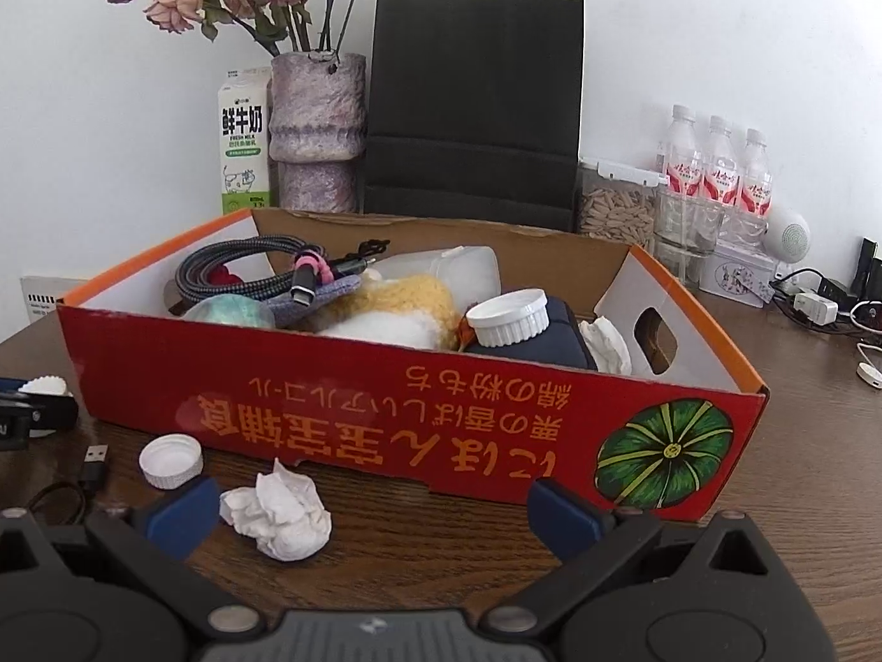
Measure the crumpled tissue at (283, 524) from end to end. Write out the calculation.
Real size ≈ 3.4 cm
Edge pixels: (255, 481), (306, 558)
Size in the image = sqrt((306 - 255)^2 + (558 - 481)^2) = 92 px
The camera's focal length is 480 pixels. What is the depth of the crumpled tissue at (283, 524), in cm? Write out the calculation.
Distance = focal length * real size / size in the image = 480 * 3.4 / 92 = 17.7 cm
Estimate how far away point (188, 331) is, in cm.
18.2
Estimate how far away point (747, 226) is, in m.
0.485
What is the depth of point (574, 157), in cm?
47.0
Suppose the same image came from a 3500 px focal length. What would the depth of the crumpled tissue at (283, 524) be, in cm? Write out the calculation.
Distance = focal length * real size / size in the image = 3500 * 3.4 / 92 = 129.3 cm
